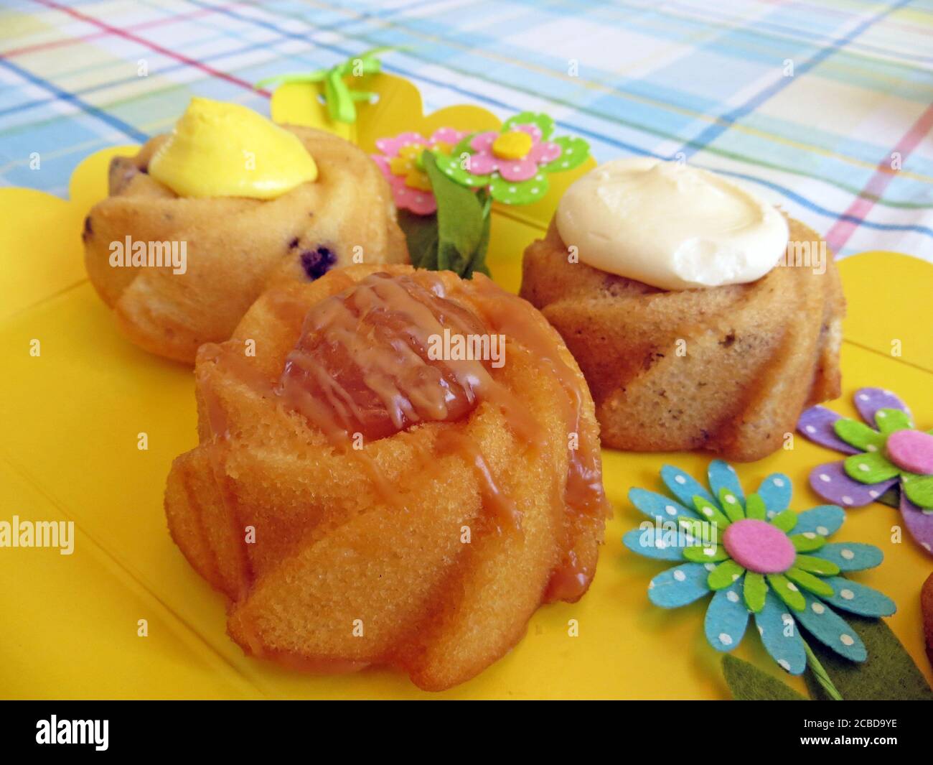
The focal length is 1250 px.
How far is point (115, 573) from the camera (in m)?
0.232
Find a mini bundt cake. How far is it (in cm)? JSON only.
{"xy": [389, 475], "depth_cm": 21.3}
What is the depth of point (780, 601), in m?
0.228
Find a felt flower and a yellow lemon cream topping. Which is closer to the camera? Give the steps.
Felt flower: pixel (756, 564), depth: about 23.2 cm
Yellow lemon cream topping: pixel (230, 154), depth: about 26.9 cm
Compare the depths: 23.2 < 26.9
Closer: felt flower
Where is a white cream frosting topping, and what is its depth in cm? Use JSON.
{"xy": [670, 225], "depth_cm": 25.2}
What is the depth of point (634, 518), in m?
0.247
